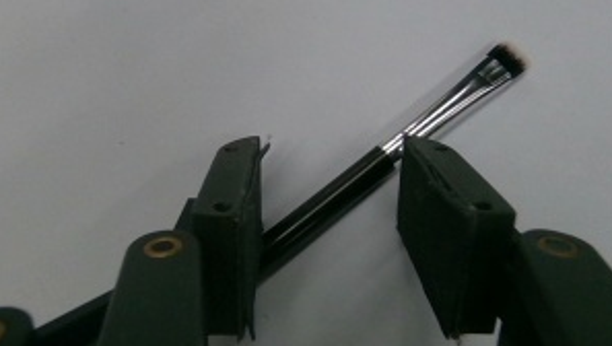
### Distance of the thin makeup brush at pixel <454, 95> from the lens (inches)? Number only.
4.7

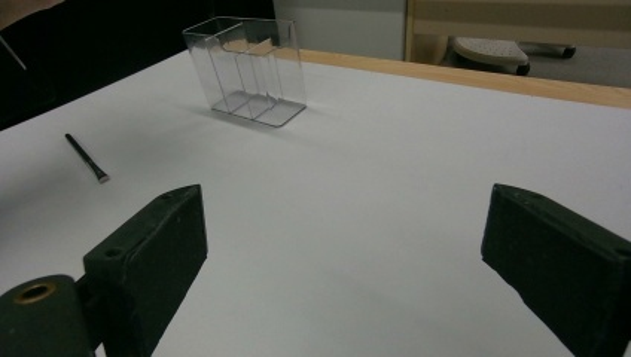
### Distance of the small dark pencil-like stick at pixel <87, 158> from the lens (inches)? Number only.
14.5

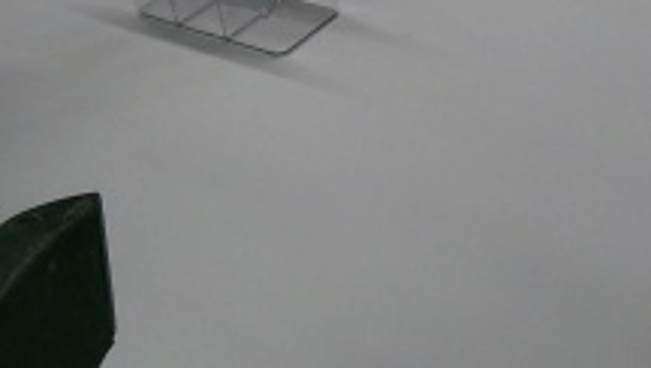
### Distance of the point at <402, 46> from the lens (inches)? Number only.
14.3

